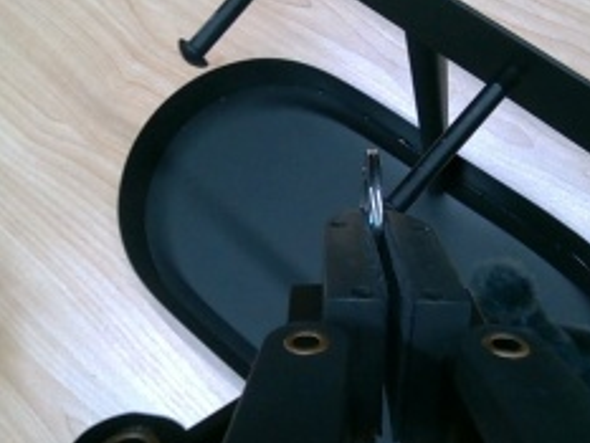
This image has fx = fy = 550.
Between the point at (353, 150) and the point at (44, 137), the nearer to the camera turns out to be the point at (353, 150).
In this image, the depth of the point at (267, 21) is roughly 354 mm.
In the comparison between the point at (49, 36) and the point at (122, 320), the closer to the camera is the point at (122, 320).
